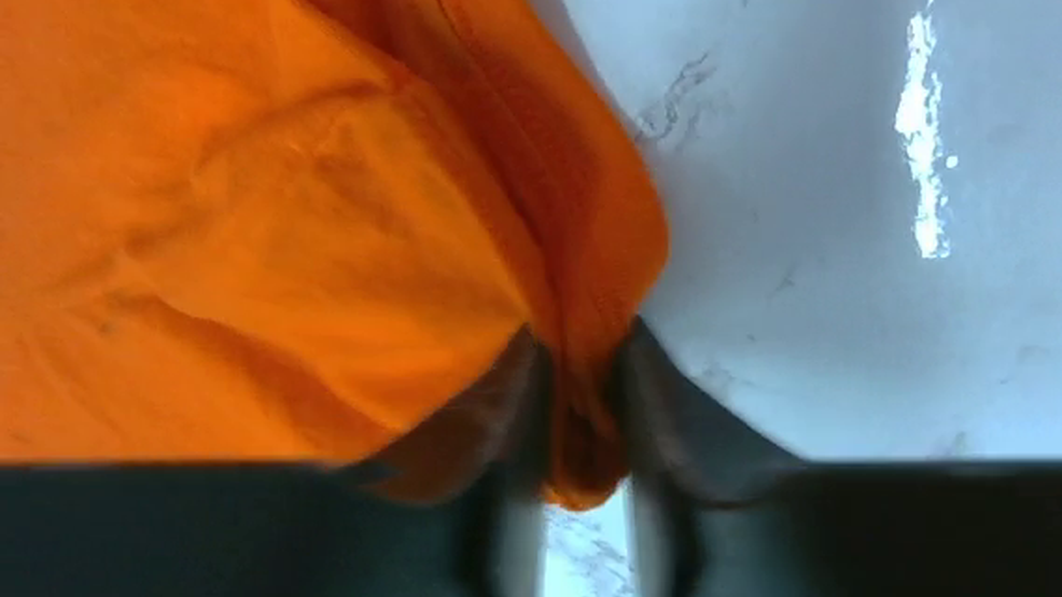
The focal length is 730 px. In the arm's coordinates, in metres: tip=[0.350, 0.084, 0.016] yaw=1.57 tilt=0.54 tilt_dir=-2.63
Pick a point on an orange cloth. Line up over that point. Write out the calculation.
Orange cloth: pixel (308, 163)
Going straight down, the gripper lands at: (584, 331)
Error right in the image: about -0.054 m
Error up in the image: about 0.034 m
Image right, in the arm's axes = (cos(yaw), sin(yaw)) = (cos(1.57), sin(1.57)) = (0.001, 1.000)
Image up, in the arm's axes = (-sin(yaw), cos(yaw)) = (-1.000, 0.001)
Move = error right * image right + error up * image up = -0.054 * (0.001, 1.000) + 0.034 * (-1.000, 0.001) = (-0.034, -0.054) m
Target = tip + move = (0.350, 0.084) + (-0.034, -0.054) = (0.316, 0.030) m
Distance to move = sqrt((-0.034)^2 + (-0.054)^2) = 0.064 m
Lined up before moving (within 0.02 m)? 0.064 >= 0.02, so no
